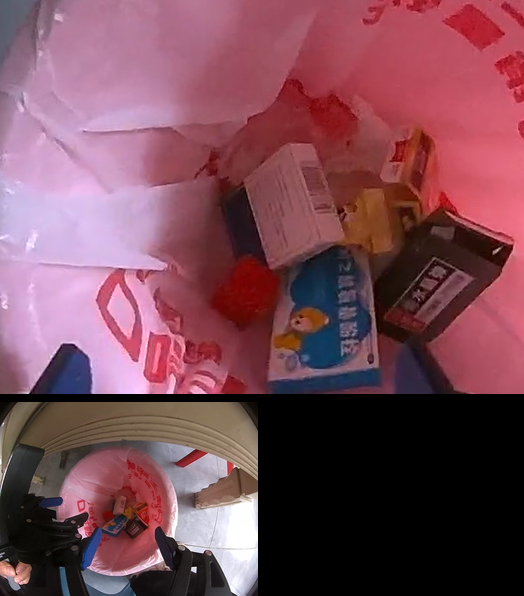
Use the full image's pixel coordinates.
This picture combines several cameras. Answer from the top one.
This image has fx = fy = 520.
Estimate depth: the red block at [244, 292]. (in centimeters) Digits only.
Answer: 30.9
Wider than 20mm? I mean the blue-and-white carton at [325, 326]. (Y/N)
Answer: Y.
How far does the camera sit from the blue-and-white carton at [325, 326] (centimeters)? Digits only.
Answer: 29.0
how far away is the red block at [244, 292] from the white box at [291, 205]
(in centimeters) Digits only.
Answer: 5.8
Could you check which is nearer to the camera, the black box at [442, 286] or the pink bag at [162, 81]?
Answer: pink bag
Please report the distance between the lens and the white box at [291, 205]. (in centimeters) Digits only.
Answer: 30.9
